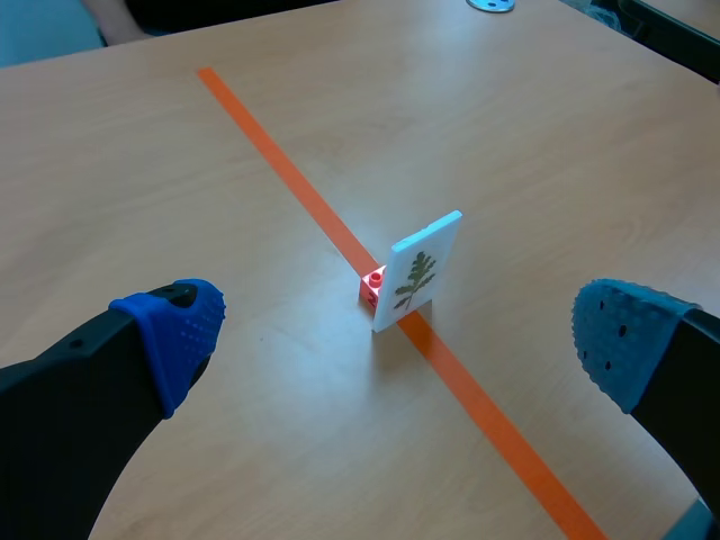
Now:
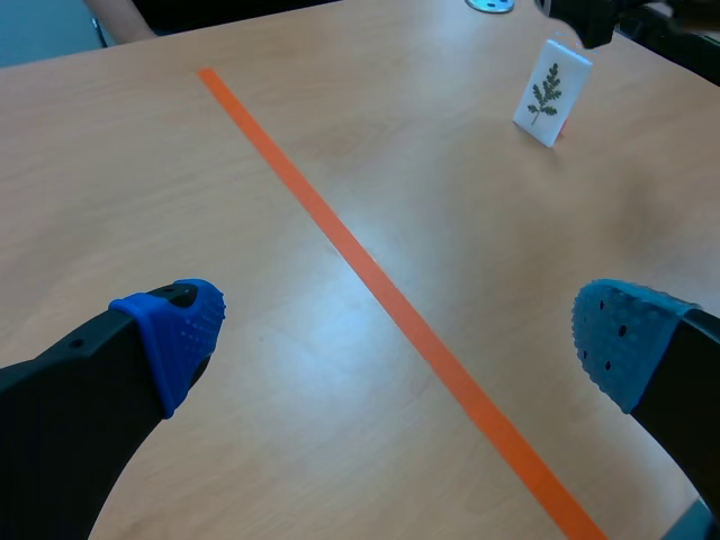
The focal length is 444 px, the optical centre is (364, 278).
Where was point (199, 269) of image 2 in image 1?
[198, 270]
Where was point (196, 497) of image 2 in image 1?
[196, 497]
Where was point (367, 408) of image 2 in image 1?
[367, 408]
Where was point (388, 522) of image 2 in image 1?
[388, 522]
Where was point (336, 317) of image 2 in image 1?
[337, 317]
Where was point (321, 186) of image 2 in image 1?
[321, 185]
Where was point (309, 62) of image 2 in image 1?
[310, 62]
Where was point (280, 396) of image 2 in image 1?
[281, 396]
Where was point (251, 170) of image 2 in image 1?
[251, 169]
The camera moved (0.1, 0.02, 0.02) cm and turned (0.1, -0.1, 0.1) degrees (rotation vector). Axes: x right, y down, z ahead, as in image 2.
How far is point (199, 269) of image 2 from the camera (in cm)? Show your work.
Match in image 1: (198, 270)
Lens distortion: small
Corrected for the turn = (198, 270) rotated by (-0.1, 0.1, -0.1) degrees = (199, 271)
Disparity in y = 271 - 269 = 2 px, too small to triangulate
Depth by eye ≈ 34.1 cm
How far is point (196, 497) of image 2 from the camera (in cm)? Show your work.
Match in image 1: (196, 497)
Lens distortion: small
Corrected for the turn = (196, 497) rotated by (-0.1, 0.1, -0.1) degrees = (197, 498)
Disparity in x = 197 - 196 = 1 px, too small to triangulate
Depth by eye ≈ 25.2 cm
